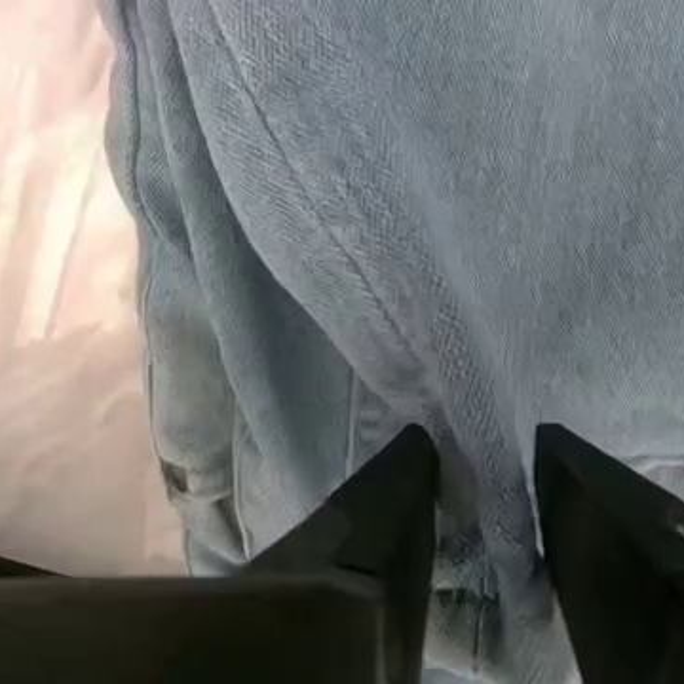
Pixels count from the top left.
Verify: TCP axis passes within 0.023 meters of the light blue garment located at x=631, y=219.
no
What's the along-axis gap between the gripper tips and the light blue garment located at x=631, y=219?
6.7 centimeters.
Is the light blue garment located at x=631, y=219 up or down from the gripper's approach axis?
Up.
